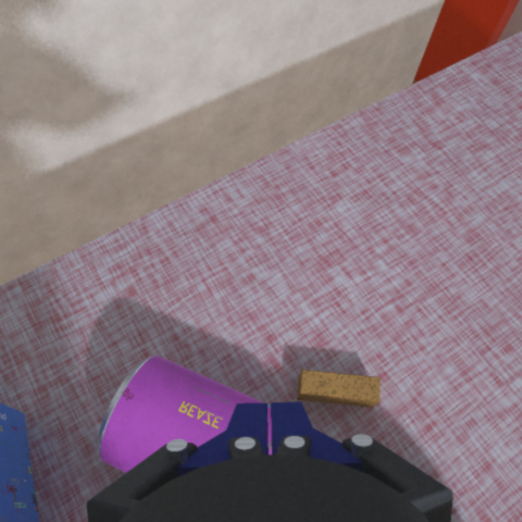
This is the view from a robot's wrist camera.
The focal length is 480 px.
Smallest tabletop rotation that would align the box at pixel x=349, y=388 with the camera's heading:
87°
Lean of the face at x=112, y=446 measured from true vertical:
43°
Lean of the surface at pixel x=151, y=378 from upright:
63°
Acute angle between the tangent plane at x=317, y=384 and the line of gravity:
90°
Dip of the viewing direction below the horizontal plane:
63°
